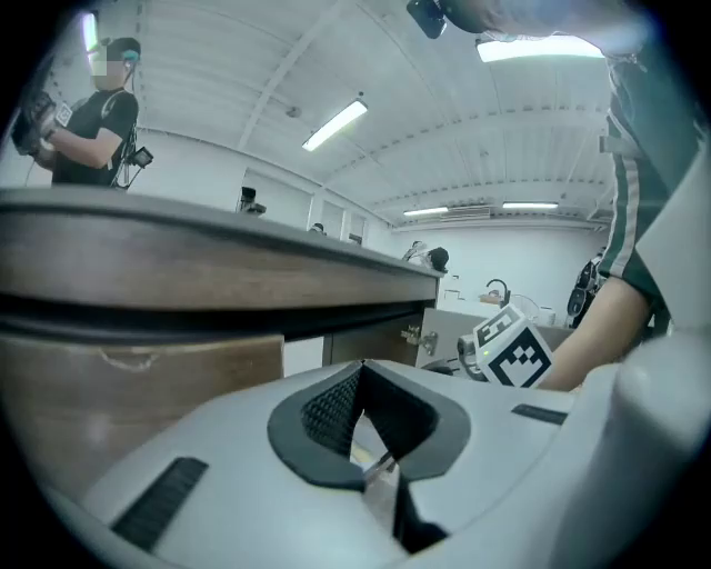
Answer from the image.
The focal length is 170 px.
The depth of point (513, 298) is 3.238 m.
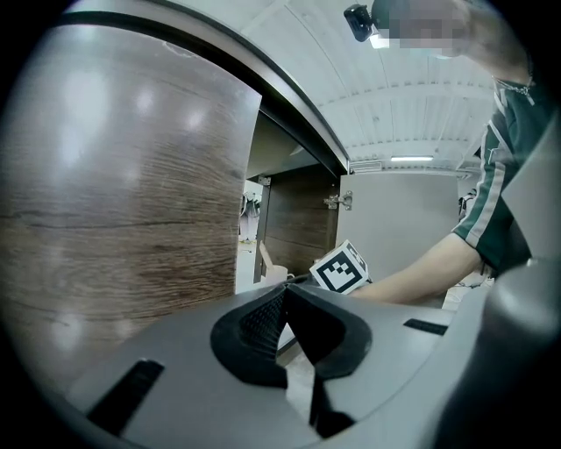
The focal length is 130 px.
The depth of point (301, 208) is 0.543 m.
